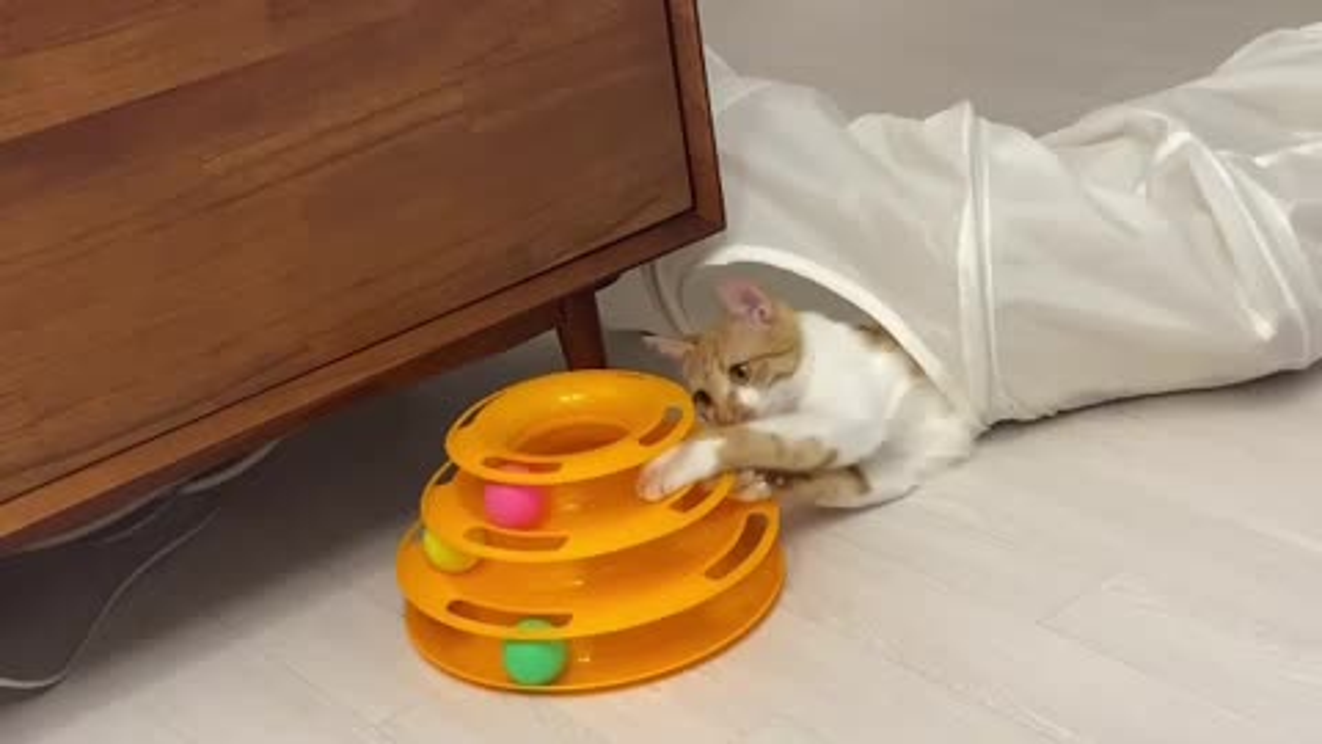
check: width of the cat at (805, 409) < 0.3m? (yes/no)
yes
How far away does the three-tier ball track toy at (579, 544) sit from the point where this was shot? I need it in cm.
165.6
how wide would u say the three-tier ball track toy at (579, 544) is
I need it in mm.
244
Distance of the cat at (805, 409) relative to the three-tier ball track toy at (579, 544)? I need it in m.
0.224
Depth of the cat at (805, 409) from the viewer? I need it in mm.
1799
